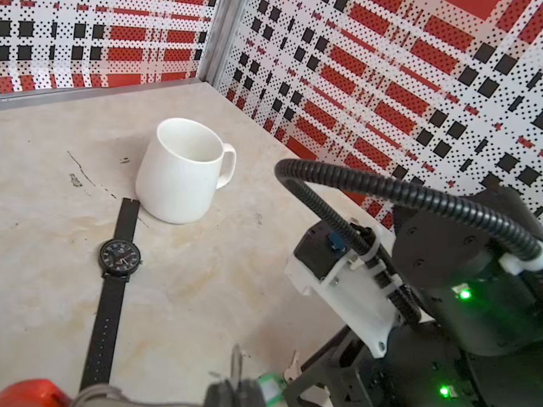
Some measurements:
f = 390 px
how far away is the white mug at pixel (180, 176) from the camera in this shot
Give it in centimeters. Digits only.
41.9
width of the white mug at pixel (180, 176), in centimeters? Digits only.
8.9
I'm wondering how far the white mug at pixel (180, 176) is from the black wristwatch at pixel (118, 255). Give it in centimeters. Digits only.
9.9
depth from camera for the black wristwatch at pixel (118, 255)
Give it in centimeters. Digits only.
39.1
